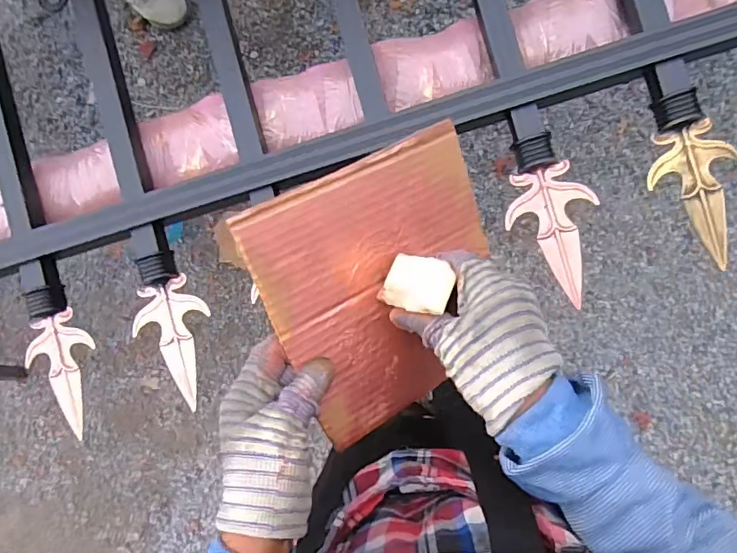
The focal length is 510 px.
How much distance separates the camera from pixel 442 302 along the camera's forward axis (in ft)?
1.044

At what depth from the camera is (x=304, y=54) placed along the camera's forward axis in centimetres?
115.4

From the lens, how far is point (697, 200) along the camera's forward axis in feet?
1.577

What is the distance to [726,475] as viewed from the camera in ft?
3.367

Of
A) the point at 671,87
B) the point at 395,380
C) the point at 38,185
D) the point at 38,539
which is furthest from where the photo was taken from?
the point at 38,539

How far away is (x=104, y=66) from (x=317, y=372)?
16.96 inches

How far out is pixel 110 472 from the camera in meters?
1.216

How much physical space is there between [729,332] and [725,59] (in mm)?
563

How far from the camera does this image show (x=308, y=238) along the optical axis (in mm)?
332

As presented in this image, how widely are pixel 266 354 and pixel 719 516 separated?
264 millimetres

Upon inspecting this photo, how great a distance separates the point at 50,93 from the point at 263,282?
123.3 centimetres

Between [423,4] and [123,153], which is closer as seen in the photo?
[123,153]

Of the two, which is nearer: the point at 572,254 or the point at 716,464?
the point at 572,254

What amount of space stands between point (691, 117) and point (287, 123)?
0.388 m

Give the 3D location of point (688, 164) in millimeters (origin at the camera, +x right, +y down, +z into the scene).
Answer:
(298, -104, 478)

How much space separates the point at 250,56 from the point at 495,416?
1.098m

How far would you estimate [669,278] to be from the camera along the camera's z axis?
3.482 feet

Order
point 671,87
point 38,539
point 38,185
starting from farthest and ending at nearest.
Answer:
1. point 38,539
2. point 38,185
3. point 671,87

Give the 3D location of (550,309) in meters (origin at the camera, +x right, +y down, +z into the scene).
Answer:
(0.390, 0.071, 1.102)

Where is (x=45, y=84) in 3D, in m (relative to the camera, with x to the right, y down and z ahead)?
(-0.774, -0.459, 1.230)

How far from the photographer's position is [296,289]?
13.02 inches

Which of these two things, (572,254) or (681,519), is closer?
(681,519)

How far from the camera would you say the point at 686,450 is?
41.08 inches
